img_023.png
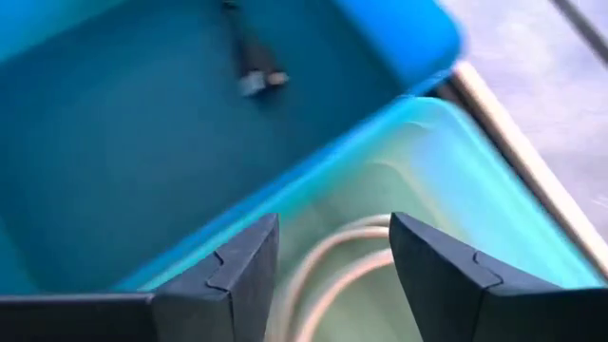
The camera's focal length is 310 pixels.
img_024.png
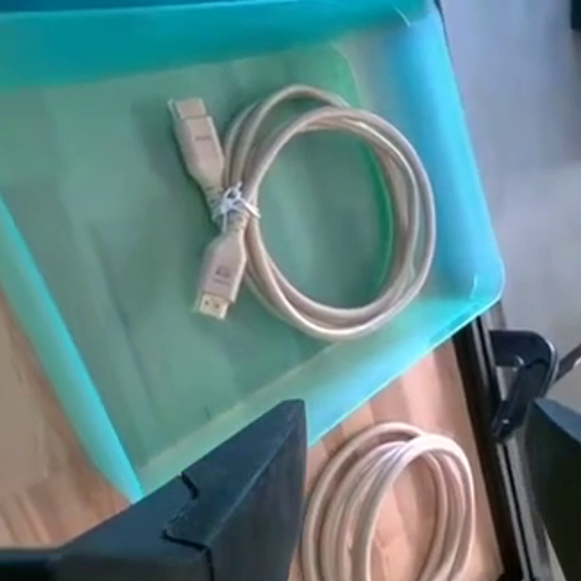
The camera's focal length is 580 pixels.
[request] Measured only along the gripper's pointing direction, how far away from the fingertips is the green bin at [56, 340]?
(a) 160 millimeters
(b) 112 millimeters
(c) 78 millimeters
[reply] (c) 78 millimeters
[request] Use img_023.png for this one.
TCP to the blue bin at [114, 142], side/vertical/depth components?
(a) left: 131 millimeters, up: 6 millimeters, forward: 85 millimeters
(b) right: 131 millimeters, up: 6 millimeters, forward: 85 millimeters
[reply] (a) left: 131 millimeters, up: 6 millimeters, forward: 85 millimeters
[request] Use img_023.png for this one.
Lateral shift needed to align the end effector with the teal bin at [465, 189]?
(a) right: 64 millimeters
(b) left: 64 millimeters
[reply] (a) right: 64 millimeters
